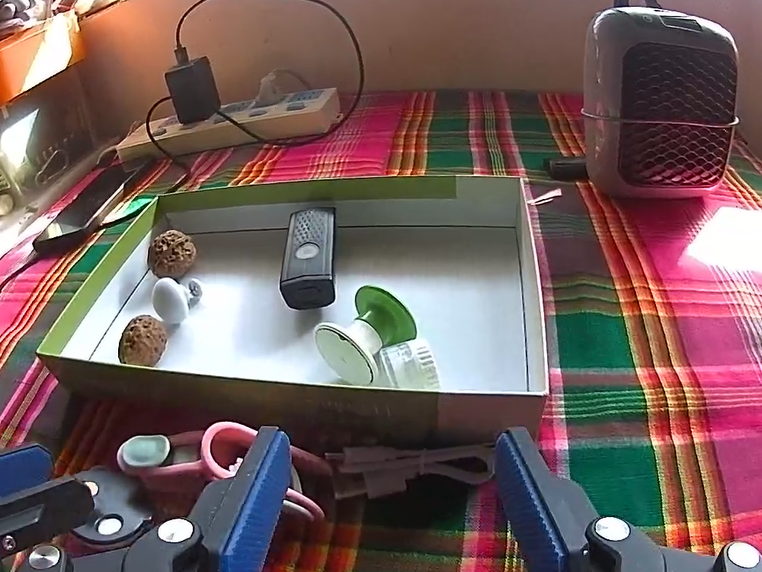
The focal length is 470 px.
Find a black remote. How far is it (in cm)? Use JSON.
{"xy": [308, 285], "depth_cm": 22.6}
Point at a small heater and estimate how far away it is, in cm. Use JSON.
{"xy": [660, 88], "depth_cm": 22.6}
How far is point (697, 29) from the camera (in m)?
0.204
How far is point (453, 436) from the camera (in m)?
0.170
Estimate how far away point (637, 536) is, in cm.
7.1
